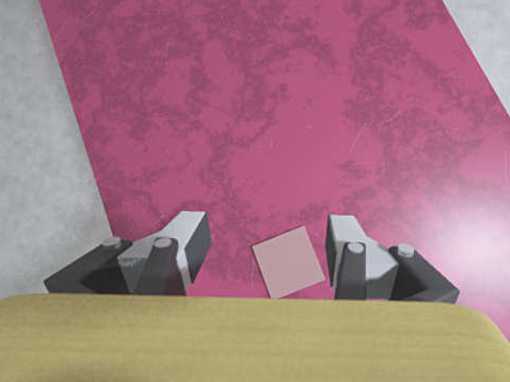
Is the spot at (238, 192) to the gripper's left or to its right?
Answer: Left
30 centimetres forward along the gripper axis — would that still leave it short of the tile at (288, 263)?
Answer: No
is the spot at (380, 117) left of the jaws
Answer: No
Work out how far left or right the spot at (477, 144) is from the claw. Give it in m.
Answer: Right: 0.226 metres
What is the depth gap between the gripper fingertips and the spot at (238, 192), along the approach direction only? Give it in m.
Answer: Approximately 0.224 metres
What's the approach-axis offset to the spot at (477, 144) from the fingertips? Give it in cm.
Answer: Approximately 23.4 centimetres
